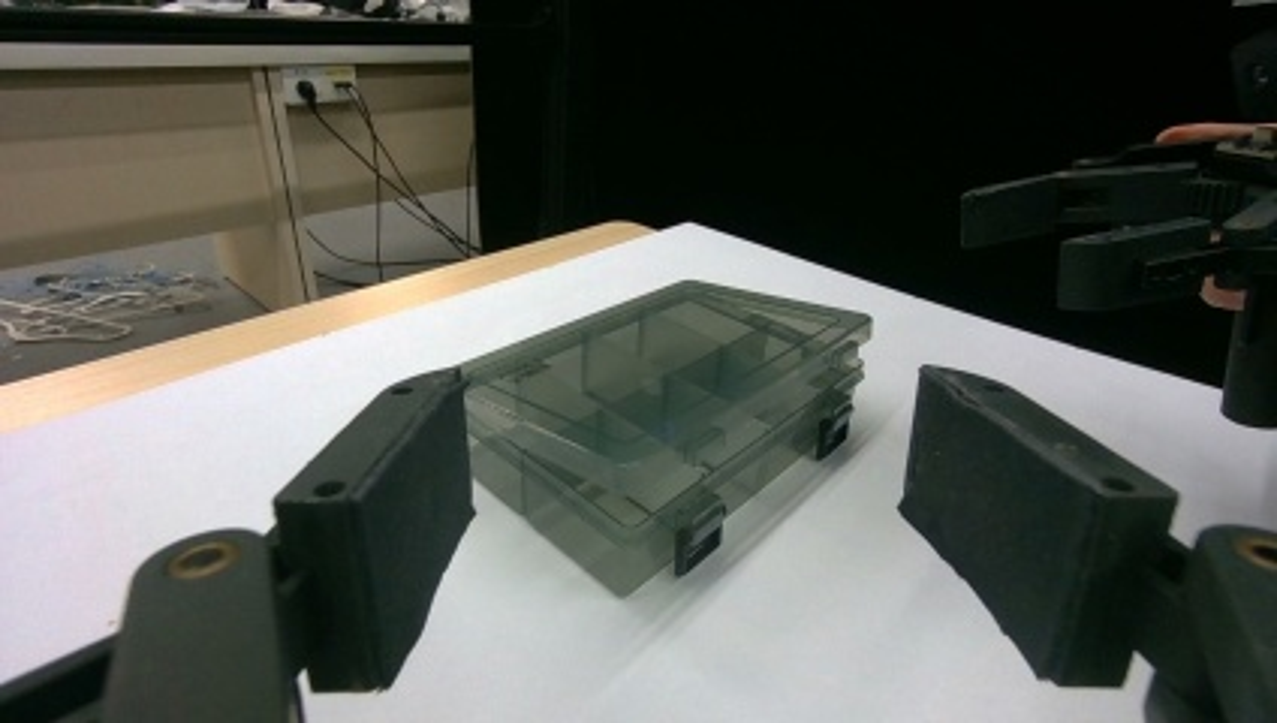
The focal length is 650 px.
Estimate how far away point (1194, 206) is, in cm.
24.8
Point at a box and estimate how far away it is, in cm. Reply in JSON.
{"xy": [667, 435], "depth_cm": 25.7}
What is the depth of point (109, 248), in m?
1.352
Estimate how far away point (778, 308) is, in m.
0.388
